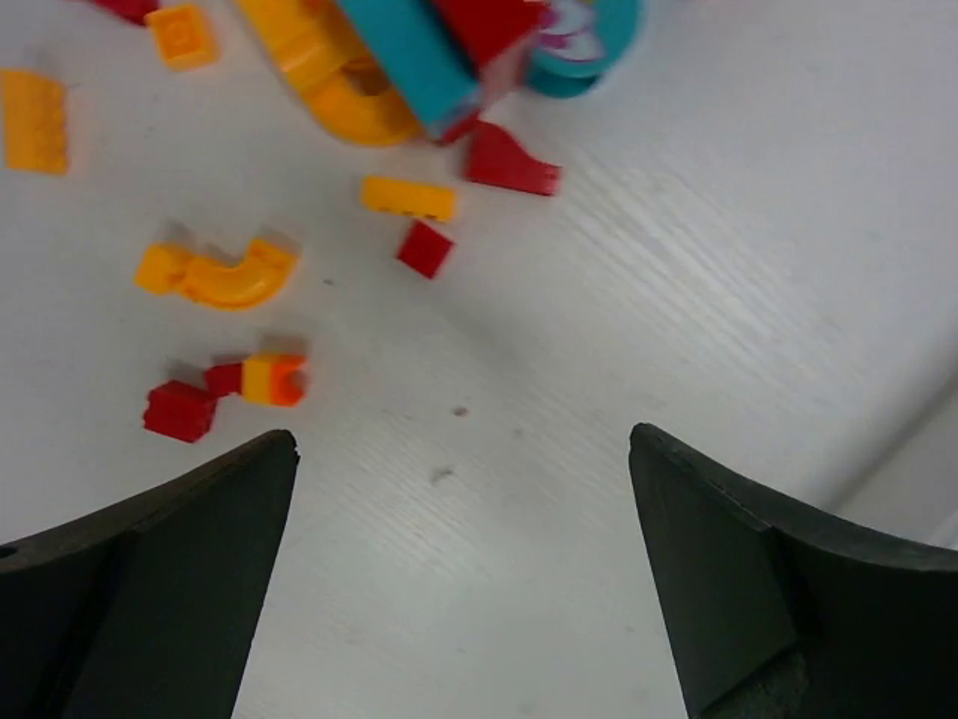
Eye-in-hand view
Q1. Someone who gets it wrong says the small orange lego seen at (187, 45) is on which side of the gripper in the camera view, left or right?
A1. Right

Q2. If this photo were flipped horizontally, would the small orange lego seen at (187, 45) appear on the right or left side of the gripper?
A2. Right

